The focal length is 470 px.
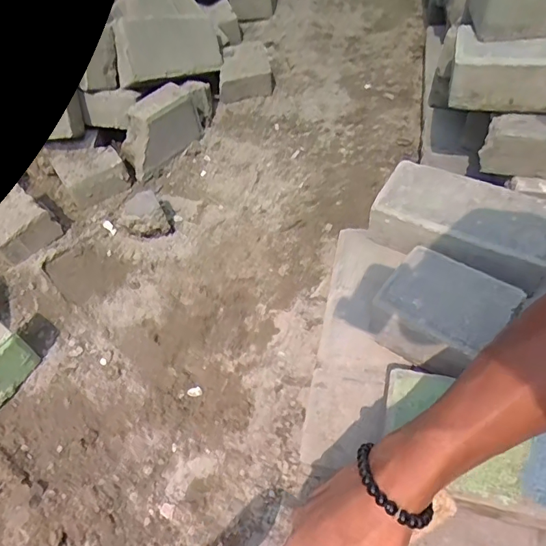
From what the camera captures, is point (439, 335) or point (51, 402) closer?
point (439, 335)

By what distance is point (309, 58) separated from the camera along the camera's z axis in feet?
3.309

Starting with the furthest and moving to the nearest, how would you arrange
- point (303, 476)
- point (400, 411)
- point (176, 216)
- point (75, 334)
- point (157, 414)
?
point (176, 216), point (75, 334), point (157, 414), point (303, 476), point (400, 411)

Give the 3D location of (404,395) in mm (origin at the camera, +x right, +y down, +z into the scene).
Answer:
(120, 111, 424)

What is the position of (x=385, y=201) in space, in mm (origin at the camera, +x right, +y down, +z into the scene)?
(138, -87, 572)

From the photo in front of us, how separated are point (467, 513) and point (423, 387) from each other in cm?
12.0

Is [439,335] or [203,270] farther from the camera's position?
[203,270]

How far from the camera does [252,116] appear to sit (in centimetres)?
90.2

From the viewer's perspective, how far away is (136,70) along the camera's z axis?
2.605 feet

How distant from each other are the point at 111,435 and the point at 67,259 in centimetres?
30.6

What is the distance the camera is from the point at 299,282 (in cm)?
67.1

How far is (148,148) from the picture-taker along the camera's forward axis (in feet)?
2.622

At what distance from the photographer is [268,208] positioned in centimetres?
75.5

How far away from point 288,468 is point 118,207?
1.694 feet

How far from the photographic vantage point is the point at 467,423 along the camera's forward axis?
292mm

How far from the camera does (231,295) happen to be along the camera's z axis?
66.9 centimetres

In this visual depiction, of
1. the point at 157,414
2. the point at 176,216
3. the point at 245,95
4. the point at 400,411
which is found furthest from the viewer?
the point at 245,95

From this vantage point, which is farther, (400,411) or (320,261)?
(320,261)

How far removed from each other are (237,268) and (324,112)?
0.385 meters

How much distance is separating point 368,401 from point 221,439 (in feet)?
0.577

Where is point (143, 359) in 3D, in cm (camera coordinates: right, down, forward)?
(-17.5, 11.7, 63.2)

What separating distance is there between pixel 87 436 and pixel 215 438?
0.162 meters

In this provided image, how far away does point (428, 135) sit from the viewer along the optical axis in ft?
2.305
